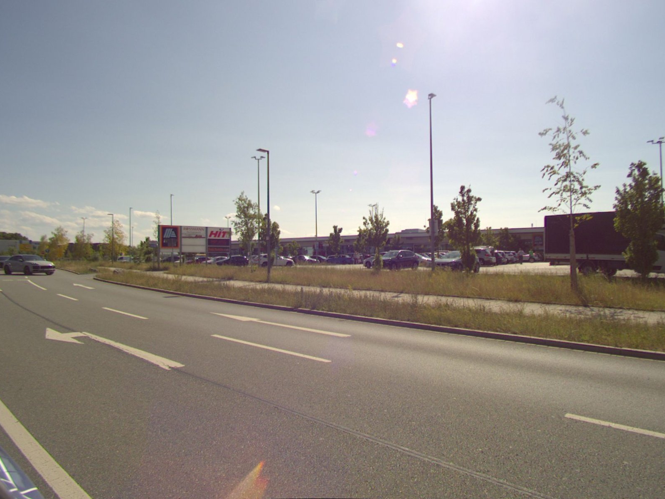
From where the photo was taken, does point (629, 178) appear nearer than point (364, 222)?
Yes

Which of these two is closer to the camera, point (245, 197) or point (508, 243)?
point (245, 197)

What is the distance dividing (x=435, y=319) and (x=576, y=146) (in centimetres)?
944

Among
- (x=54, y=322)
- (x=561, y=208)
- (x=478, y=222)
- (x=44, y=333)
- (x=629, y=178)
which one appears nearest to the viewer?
(x=44, y=333)

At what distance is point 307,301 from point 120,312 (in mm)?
5192

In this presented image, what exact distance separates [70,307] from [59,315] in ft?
6.51

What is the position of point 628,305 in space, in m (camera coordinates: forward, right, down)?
(11.99, 8.41, 1.54)

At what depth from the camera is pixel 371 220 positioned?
27.2 metres

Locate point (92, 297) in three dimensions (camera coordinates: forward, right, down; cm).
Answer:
(1548, -909, 178)

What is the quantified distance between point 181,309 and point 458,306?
26.0 feet

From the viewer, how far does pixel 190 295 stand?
16372 millimetres

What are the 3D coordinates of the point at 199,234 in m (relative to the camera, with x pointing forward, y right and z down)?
(44.97, -14.53, -1.60)

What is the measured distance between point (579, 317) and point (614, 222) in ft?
38.3

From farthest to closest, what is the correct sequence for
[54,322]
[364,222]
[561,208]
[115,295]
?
[364,222] > [115,295] > [561,208] > [54,322]

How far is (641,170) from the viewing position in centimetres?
1814

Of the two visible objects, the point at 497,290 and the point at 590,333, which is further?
the point at 497,290

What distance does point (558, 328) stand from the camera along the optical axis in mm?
8189

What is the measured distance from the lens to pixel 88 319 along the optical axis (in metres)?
9.61

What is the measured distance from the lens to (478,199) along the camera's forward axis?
22.6 meters

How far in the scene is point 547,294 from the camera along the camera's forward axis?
13526 mm

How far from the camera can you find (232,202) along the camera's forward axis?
27.5 metres

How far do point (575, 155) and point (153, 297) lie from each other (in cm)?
1625

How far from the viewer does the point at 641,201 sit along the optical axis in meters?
17.8
